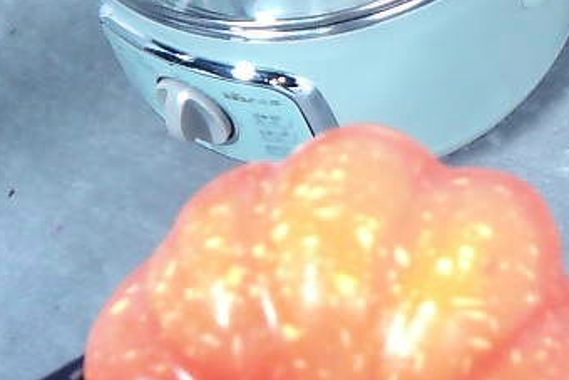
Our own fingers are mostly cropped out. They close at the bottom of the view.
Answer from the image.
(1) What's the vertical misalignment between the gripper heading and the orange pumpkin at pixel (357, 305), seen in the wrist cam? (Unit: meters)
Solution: up by 0.031 m
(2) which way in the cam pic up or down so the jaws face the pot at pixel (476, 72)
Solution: up
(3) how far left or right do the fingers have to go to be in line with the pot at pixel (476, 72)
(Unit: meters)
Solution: right by 0.055 m
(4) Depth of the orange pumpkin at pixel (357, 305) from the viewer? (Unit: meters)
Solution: 0.089 m
